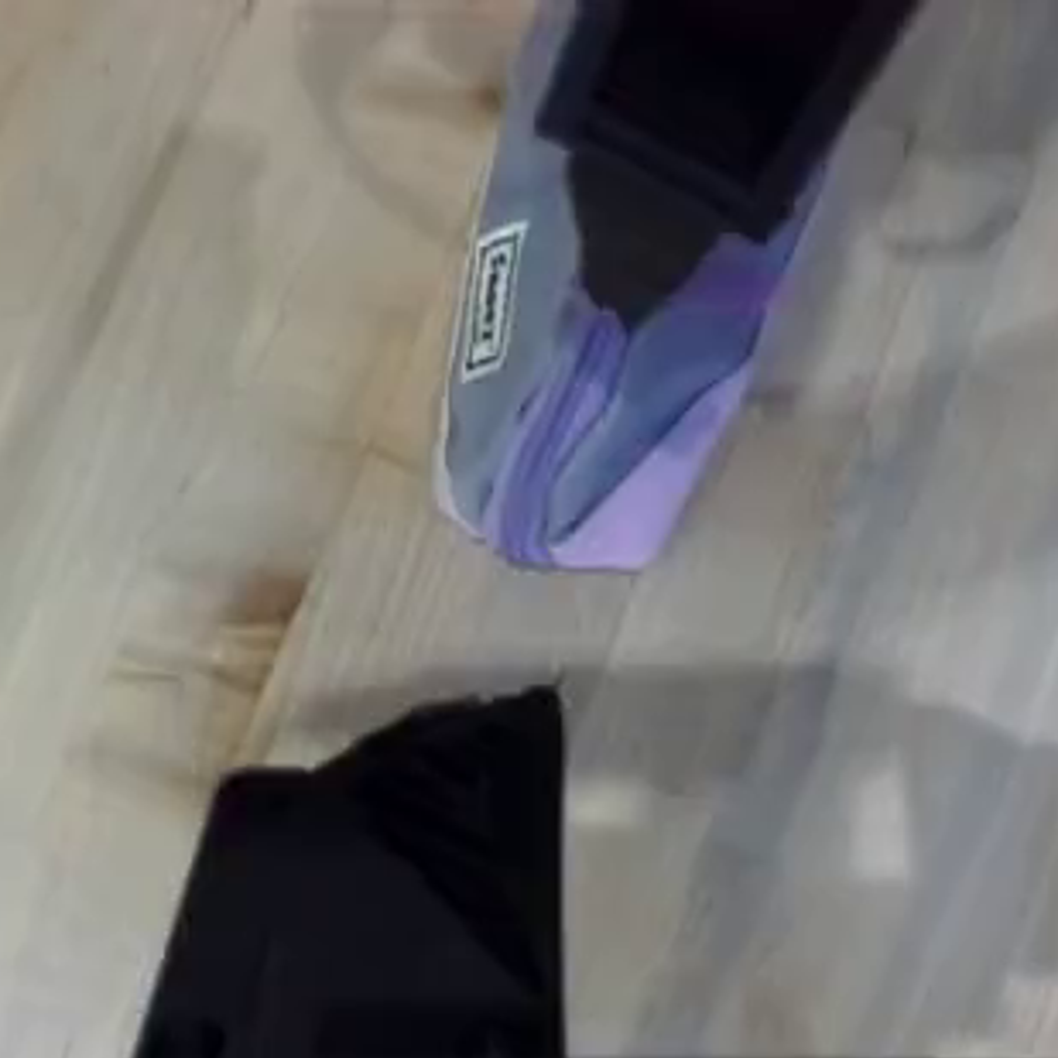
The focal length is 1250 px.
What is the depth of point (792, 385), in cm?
37.9
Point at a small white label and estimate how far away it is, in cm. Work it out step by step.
Position in the image: (487, 323)
Endpoints: (480, 373), (501, 228)
Span in the image = √((501 − 480)² + (373 − 228)²) = 147 px
Real span ≈ 3.9 cm
Distance = focal length × real span / span in the image = 1250 × 3.9 / 147 = 33.2 cm
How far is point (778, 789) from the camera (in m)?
0.36
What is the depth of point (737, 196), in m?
0.17
